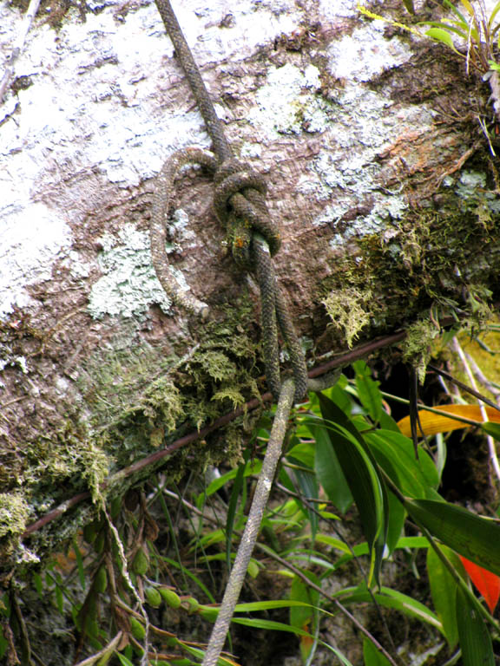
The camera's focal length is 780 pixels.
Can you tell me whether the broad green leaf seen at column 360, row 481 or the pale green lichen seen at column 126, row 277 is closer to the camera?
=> The pale green lichen.
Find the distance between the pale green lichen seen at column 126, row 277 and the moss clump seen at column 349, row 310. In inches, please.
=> Roughly 6.8 inches.
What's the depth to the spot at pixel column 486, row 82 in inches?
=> Roughly 24.2 inches.
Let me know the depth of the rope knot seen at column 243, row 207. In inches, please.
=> Roughly 22.4 inches.
